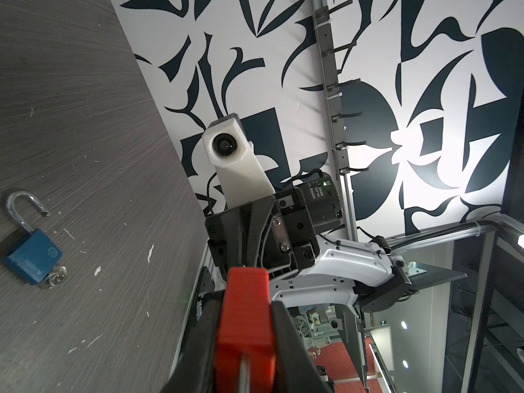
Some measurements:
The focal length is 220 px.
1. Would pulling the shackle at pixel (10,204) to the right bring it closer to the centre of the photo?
yes
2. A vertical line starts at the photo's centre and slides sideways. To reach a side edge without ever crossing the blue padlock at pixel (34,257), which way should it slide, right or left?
right
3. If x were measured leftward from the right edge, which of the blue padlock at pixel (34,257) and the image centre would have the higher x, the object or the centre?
the object
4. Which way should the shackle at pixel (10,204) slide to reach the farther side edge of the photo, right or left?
right
